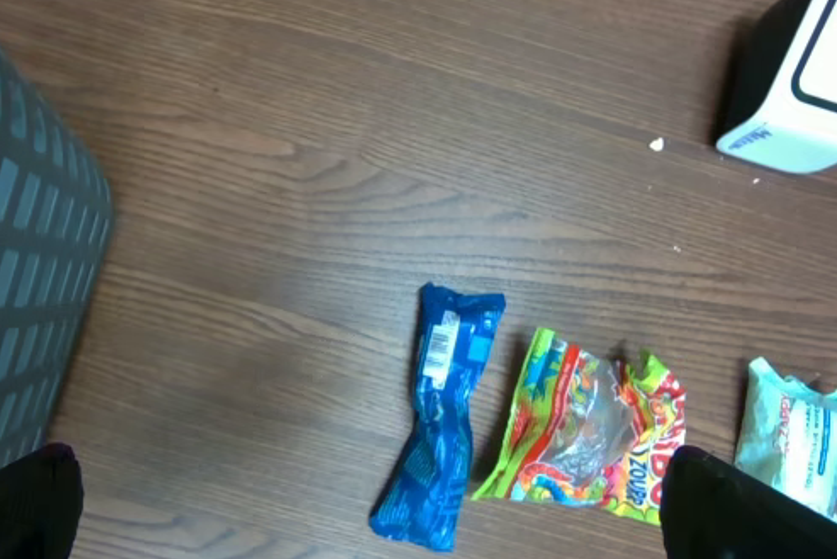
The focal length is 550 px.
1. Relative to the gripper, how far over to the left or right is the white packet? A rough figure will do. Reply in plain English.
With respect to the gripper tips, the lateral displacement of the white packet is 311mm right.
2. What's the along-axis gap between the gripper tips and the white packet? A rough figure will do. Reply in plain English.
Ignoring sideways offset, the white packet is ahead of the fingertips along the approach axis by 230mm.
